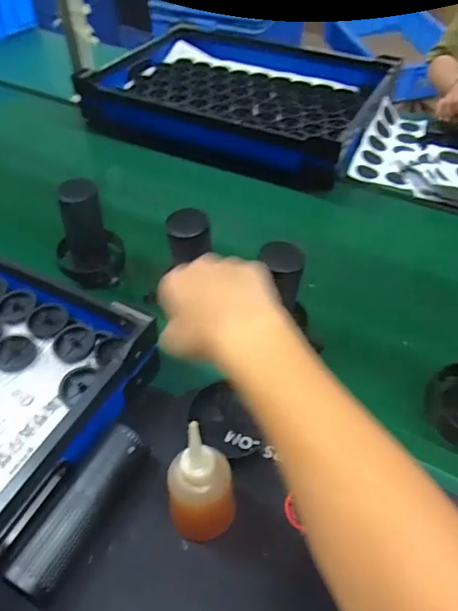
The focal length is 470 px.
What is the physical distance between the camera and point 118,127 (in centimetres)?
115.0

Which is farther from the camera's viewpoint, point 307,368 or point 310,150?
point 310,150

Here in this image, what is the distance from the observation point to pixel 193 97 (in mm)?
1151

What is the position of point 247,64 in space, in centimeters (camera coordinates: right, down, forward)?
(5.2, -65.9, 129.6)

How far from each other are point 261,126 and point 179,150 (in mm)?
215

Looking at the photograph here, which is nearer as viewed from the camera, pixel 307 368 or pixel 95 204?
pixel 307 368

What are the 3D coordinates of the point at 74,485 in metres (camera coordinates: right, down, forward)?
(-0.150, 0.175, 0.460)

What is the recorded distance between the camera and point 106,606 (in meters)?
0.442

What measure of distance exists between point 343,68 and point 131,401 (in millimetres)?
1114

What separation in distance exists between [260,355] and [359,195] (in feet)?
2.212

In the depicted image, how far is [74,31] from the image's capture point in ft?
3.440

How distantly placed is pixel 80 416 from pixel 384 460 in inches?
13.23

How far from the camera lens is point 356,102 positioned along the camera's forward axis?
113.3cm

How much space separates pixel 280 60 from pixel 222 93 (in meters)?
0.269

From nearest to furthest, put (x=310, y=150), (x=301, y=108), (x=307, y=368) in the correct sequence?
(x=307, y=368)
(x=310, y=150)
(x=301, y=108)

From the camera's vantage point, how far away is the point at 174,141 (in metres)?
1.103

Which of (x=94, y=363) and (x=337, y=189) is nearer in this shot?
(x=94, y=363)

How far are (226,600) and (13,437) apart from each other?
27.7cm

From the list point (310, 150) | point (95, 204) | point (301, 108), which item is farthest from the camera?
point (301, 108)

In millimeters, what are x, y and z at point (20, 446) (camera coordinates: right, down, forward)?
(-225, 152, 512)

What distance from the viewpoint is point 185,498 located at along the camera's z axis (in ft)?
1.384

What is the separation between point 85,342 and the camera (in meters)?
0.602

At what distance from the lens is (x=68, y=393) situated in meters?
0.550
